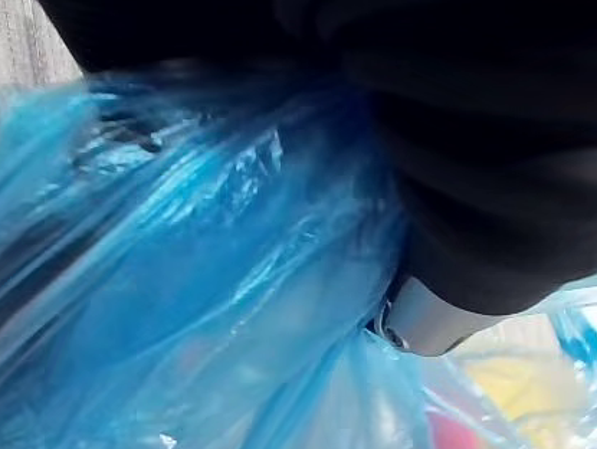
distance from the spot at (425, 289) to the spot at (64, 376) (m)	0.07
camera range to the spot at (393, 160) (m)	0.06
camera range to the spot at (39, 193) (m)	0.09
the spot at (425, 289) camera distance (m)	0.08
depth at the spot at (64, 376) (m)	0.09
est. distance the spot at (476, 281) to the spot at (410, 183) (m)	0.02
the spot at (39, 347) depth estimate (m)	0.09
